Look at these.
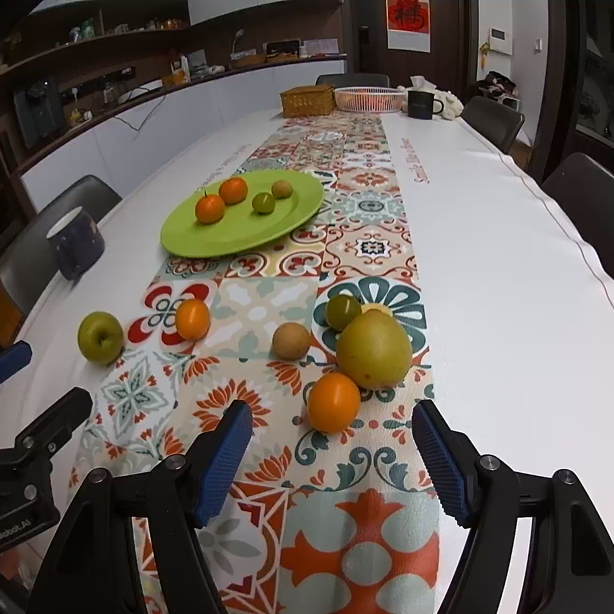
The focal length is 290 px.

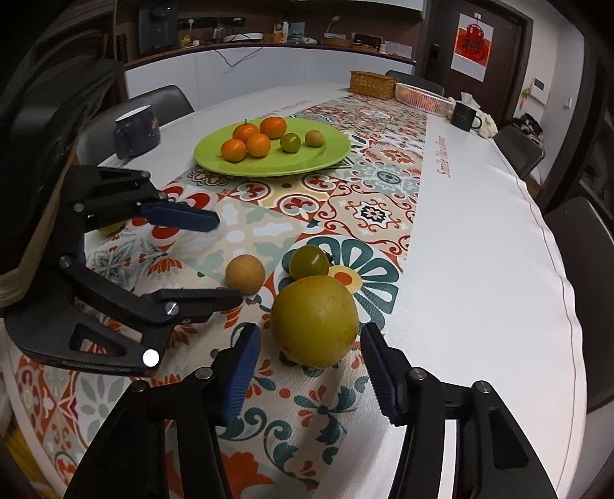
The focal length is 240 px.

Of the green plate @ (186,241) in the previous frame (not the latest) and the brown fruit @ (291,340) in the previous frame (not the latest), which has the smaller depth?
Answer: The brown fruit is closest.
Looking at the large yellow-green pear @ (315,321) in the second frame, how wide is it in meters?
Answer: I'd say 0.045 m.
